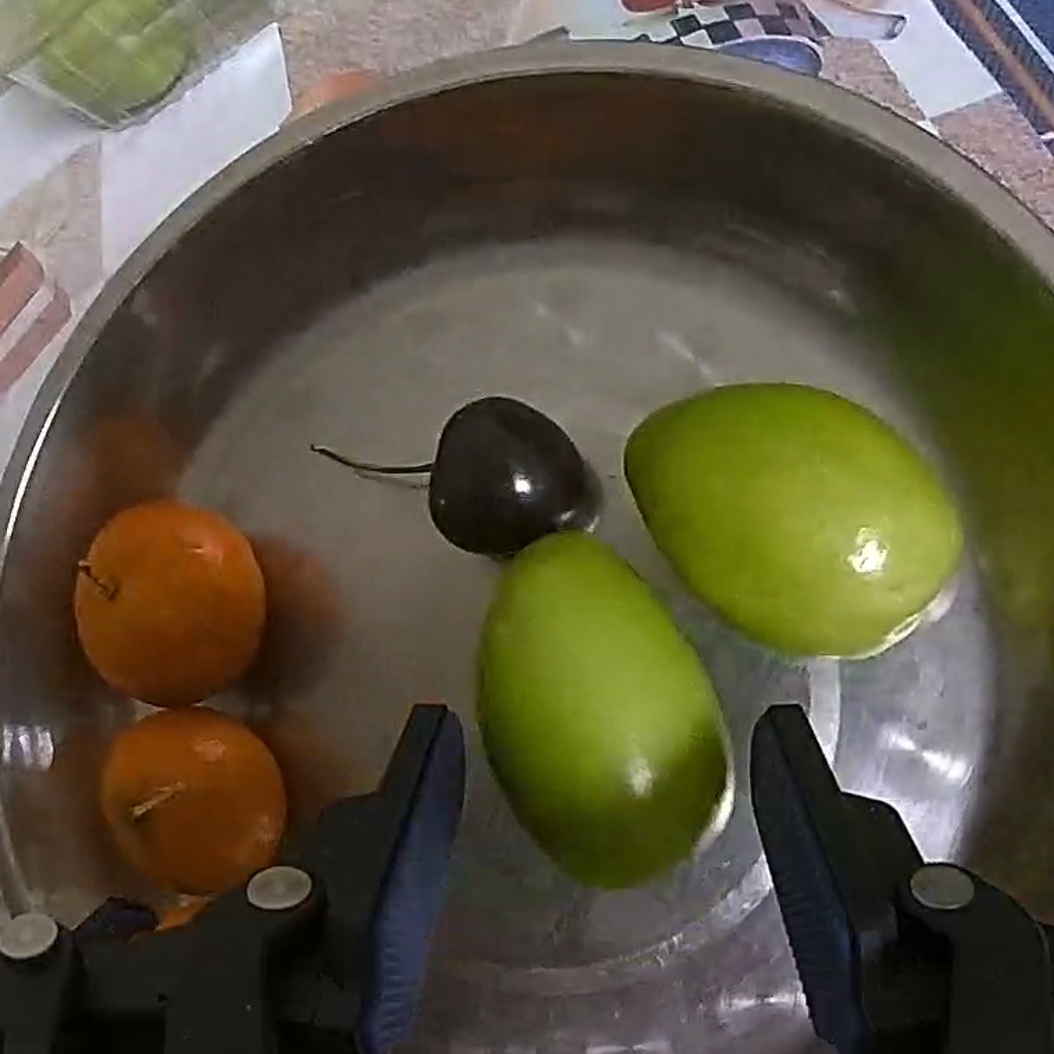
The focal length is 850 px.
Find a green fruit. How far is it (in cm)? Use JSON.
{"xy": [599, 711], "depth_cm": 11.6}
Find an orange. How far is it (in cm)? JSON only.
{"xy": [167, 599], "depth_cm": 14.1}
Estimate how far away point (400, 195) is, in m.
0.16
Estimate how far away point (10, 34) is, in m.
0.18
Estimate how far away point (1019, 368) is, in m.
0.13
